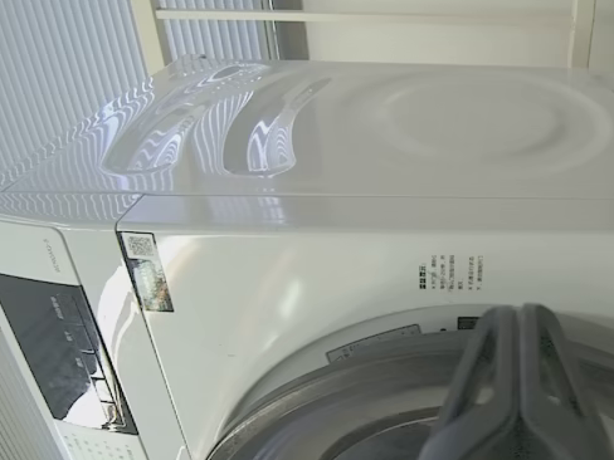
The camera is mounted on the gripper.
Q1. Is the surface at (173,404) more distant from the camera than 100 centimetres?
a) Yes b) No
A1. b

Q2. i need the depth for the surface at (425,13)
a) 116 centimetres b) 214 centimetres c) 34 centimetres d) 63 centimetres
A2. a

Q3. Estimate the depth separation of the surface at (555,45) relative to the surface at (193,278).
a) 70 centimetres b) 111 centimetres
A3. a

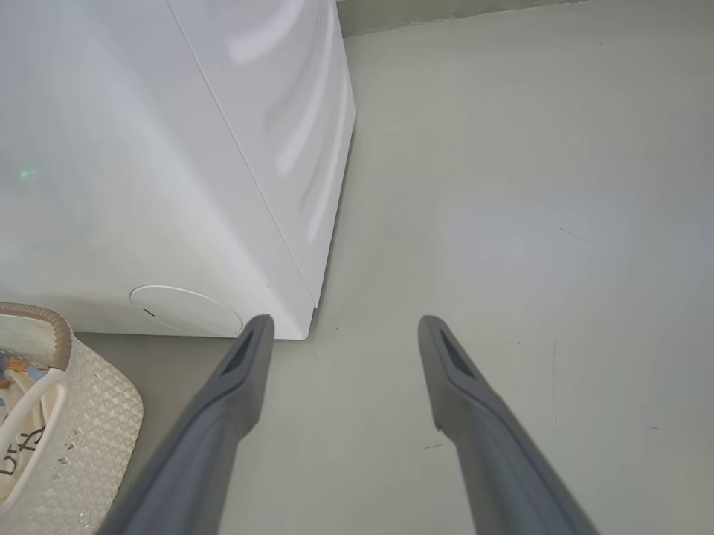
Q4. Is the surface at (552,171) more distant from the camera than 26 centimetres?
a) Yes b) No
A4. a

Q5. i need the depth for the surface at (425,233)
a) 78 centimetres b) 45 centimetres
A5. b

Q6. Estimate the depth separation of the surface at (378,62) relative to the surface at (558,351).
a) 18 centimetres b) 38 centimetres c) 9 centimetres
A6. b

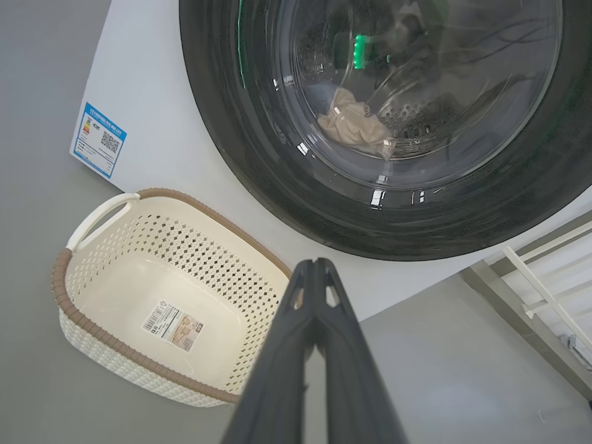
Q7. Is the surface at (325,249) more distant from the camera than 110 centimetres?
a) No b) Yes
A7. a

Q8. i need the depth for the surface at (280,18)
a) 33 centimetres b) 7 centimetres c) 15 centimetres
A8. a

